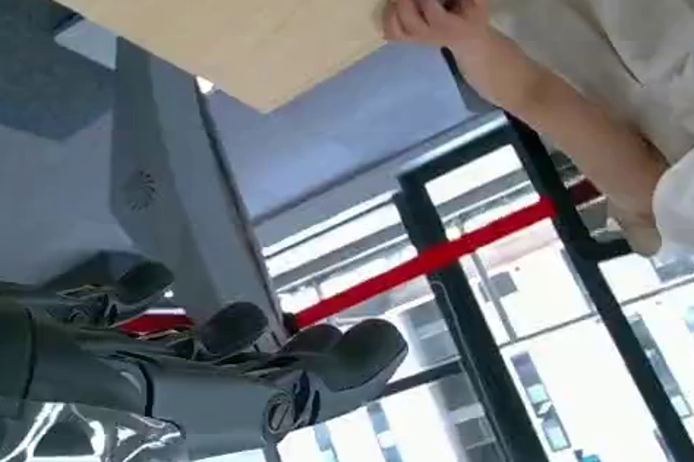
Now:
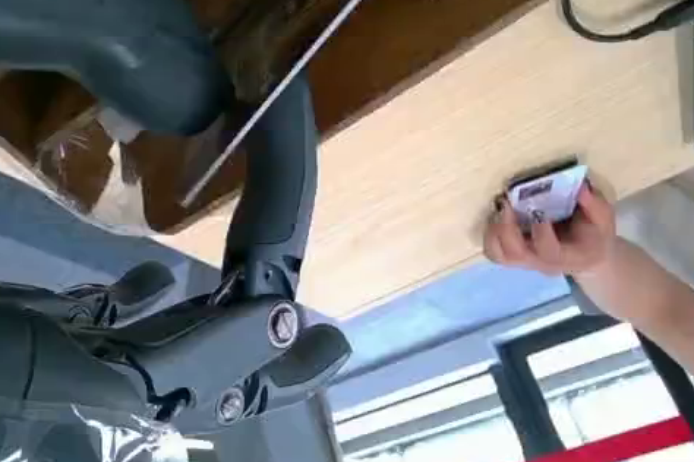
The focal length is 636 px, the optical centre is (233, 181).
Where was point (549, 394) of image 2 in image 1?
[446, 218]
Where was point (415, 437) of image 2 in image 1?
[329, 270]
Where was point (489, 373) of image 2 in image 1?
[393, 201]
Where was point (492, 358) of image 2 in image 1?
[395, 188]
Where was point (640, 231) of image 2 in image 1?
[513, 26]
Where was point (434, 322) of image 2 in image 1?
[343, 159]
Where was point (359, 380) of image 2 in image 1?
[283, 217]
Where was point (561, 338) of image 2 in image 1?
[453, 165]
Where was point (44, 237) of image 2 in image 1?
out of view
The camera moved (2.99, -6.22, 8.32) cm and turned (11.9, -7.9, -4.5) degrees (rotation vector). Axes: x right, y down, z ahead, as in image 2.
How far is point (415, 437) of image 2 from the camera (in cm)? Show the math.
Same point in image 1: (329, 270)
Lens distortion: small
Without the rotation = (329, 270) rotated by (-11.9, 7.9, 4.5) degrees = (416, 428)
Shift in y = 428 - 437 = -9 px, too small to triangulate
Estimated depth ≈ 380.7 cm
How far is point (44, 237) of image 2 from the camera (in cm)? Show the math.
Same point in image 1: out of view, so can't triangulate
Estimated depth ≈ 186.8 cm
